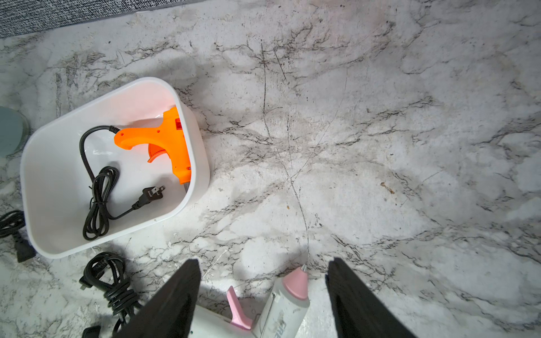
### Determine the left-right offset of the glue gun at (166, 140) from the fingertips.
5 inches left.

### Forward distance along the gripper's pointing direction, fingertips to the glue gun at (166, 140)?
7 inches.

